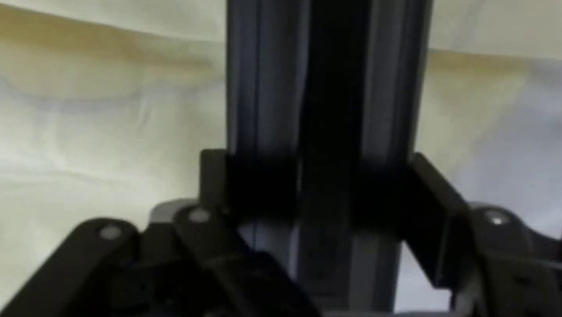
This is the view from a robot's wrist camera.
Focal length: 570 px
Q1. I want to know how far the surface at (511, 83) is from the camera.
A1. about 21.5 cm

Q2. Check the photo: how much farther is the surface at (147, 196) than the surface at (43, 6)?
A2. about 4.1 cm

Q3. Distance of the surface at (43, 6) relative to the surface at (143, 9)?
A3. about 3.1 cm

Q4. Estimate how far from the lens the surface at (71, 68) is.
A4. about 18.1 cm

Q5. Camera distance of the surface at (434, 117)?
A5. about 21.7 cm

